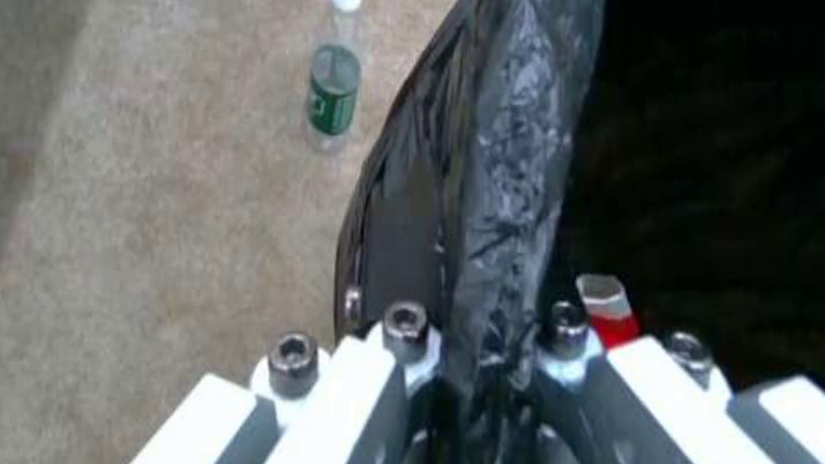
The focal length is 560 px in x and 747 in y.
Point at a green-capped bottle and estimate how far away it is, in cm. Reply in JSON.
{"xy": [337, 59], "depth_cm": 60.7}
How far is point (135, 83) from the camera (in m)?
0.652
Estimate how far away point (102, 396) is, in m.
0.500
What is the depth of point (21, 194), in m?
0.559
